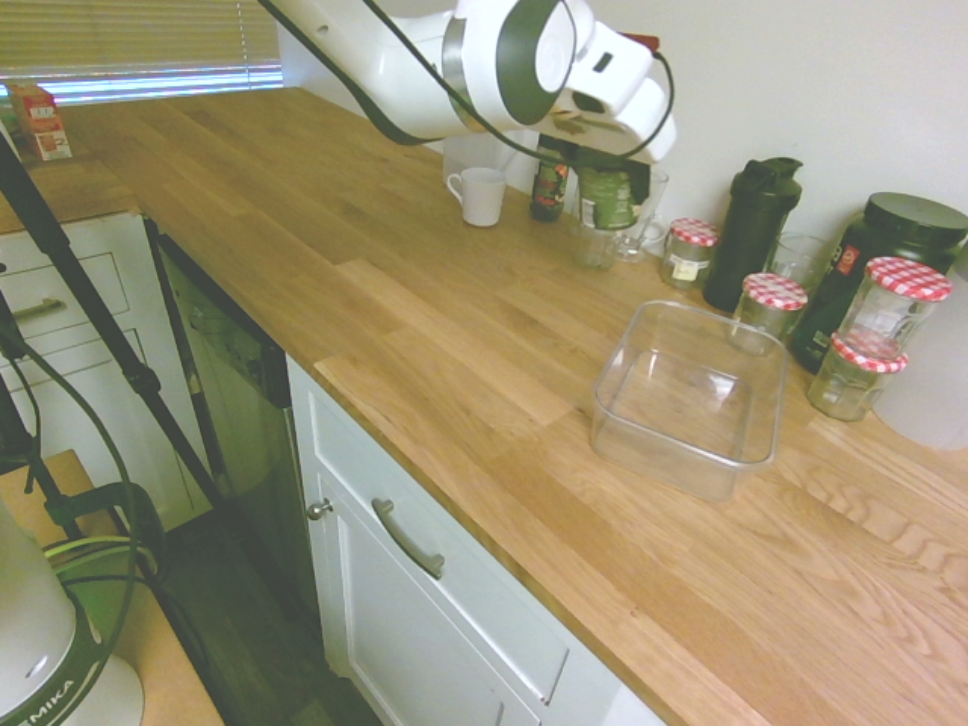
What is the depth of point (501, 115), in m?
0.46
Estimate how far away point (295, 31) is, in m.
0.42
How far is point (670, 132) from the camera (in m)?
0.57
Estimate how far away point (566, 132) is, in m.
0.64
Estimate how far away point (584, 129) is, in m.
0.61
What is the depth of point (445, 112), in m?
0.48
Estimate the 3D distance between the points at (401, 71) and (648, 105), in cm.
22.4
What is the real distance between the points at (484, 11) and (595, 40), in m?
0.14
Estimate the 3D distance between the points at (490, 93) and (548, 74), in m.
0.05
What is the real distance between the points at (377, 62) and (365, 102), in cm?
3.5
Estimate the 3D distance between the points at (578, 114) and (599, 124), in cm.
2.8
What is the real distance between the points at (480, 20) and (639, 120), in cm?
18.1
